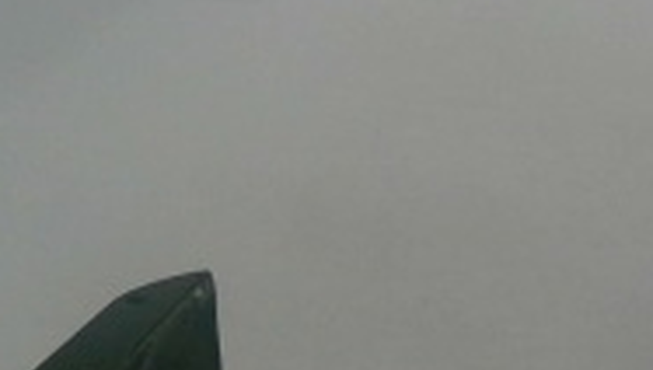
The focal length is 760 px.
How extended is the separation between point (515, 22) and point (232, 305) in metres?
0.136

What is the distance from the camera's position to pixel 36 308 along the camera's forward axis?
0.578 feet

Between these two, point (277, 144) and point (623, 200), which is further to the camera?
point (277, 144)

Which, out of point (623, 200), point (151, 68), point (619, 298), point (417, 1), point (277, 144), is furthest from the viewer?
point (417, 1)

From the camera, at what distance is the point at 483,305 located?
6.68 inches

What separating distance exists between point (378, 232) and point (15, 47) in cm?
12.8

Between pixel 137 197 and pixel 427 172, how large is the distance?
0.073m

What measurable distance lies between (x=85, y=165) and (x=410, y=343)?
0.098 m

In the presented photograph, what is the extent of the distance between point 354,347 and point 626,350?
0.061 metres

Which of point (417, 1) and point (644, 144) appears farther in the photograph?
point (417, 1)

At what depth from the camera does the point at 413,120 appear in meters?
0.215

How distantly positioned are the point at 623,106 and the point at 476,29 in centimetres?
5.5

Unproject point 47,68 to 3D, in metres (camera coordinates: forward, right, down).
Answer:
(0.237, -0.078, -0.032)

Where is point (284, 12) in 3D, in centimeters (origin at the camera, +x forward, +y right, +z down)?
(25.4, -1.2, -5.4)

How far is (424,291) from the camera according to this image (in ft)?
0.569

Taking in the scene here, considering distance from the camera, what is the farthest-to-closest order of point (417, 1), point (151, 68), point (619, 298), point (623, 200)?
point (417, 1)
point (151, 68)
point (623, 200)
point (619, 298)

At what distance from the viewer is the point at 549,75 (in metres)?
0.227

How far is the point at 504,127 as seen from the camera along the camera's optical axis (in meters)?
0.212

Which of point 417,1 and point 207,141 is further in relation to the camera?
point 417,1

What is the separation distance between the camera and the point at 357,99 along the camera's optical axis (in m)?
0.222

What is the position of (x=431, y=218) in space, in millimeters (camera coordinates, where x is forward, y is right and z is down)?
(189, 27, 8)

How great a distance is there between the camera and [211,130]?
215 millimetres

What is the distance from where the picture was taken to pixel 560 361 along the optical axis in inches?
6.22
